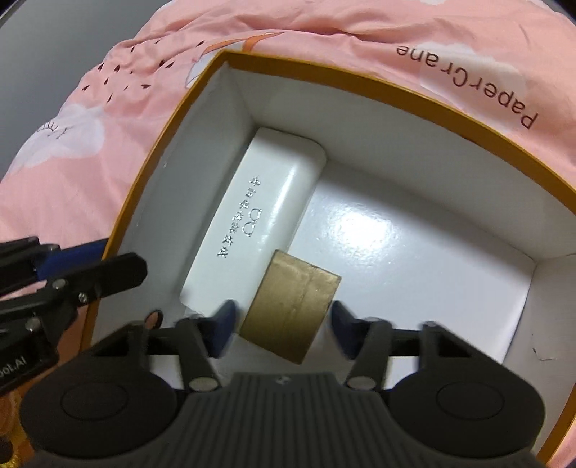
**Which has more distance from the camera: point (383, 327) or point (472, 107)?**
Point (472, 107)

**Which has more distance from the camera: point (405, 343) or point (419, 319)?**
Point (419, 319)

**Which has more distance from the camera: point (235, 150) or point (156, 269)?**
Point (235, 150)

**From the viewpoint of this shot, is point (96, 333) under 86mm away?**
No

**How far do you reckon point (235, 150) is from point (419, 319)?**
225mm

